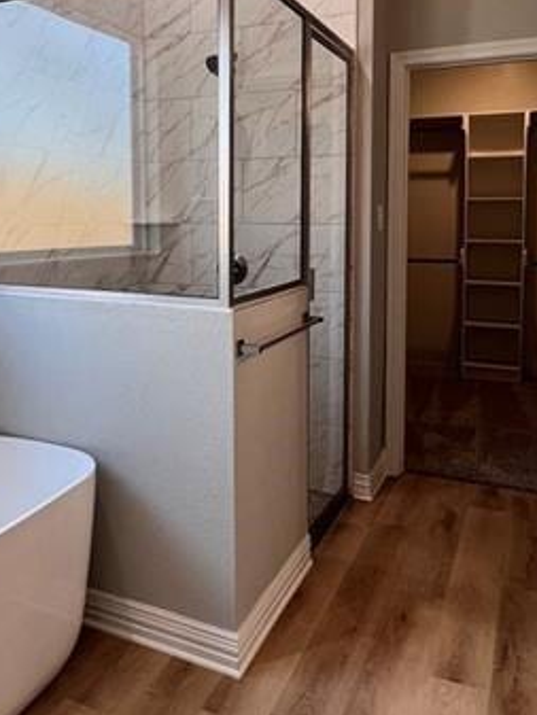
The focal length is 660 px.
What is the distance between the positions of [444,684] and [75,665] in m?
1.04

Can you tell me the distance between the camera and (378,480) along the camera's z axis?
331cm

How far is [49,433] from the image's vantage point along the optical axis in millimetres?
2164

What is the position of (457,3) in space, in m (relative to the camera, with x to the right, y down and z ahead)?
(0.85, -1.62, 2.82)

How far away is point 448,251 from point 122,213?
10.3ft

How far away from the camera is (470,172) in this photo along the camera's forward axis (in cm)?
482

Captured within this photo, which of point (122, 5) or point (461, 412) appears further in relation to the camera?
point (461, 412)

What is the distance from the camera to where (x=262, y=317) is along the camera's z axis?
2.04m

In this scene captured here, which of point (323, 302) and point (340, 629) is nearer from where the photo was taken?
point (340, 629)

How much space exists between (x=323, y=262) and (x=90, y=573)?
1515 millimetres

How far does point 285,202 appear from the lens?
2410 millimetres

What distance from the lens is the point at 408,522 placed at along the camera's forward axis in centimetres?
298

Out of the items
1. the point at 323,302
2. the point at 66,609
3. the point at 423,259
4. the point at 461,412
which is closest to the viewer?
the point at 66,609

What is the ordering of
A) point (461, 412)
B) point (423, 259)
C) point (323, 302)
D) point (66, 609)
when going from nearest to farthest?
point (66, 609), point (323, 302), point (461, 412), point (423, 259)

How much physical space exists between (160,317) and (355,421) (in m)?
1.47

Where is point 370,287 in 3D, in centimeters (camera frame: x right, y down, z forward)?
(45, -35, 300)

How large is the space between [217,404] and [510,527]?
1637mm

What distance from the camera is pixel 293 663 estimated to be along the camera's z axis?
6.89ft

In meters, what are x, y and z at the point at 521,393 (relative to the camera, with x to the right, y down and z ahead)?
(1.72, 0.19, 4.75)

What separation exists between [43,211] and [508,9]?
7.12 feet

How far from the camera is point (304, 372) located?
8.12 ft

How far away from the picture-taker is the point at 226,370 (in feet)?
6.06

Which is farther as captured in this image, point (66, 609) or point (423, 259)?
point (423, 259)
